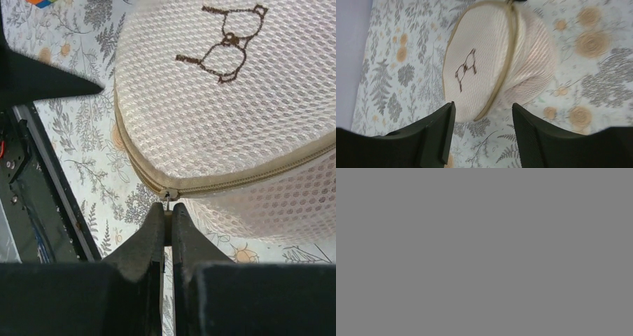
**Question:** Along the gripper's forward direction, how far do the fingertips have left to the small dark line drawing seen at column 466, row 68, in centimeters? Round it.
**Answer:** 6cm

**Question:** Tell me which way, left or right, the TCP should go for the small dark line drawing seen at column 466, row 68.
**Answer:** left

